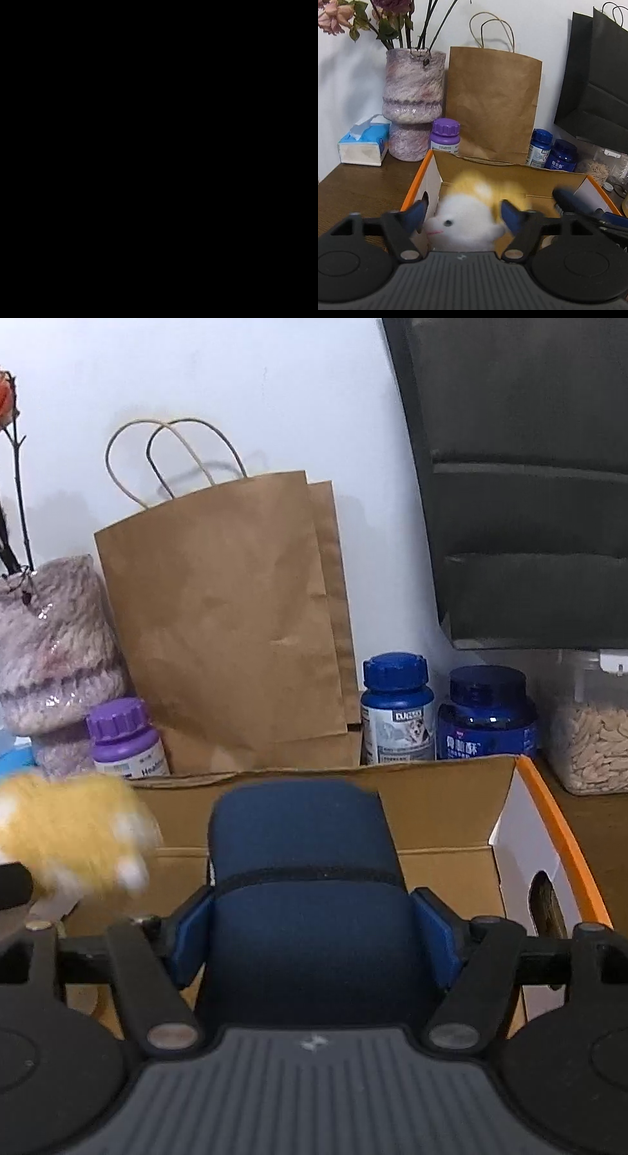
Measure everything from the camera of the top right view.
From where this photo was taken, how far away is the spot at pixel (583, 223) (m)?
That's 0.077 m.

How far is the spot at pixel (380, 77) from where the picture was taken (m)?
Somewhere near 0.392 m.

How much more distant than the spot at pixel (323, 92) is the spot at pixel (331, 139) (m)?
About 0.076 m.

